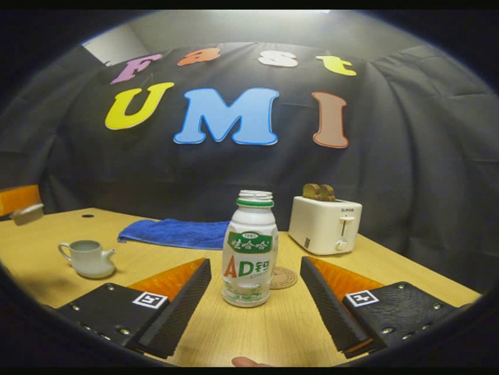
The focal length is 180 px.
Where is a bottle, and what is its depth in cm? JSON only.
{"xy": [252, 236], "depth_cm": 17.2}
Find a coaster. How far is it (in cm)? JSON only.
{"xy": [285, 278], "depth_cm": 28.0}
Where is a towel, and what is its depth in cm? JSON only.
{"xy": [171, 233], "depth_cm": 41.1}
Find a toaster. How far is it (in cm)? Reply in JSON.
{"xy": [324, 221], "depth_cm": 36.4}
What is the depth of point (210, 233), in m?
0.445
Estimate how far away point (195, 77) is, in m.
0.502
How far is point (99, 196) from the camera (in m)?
0.591
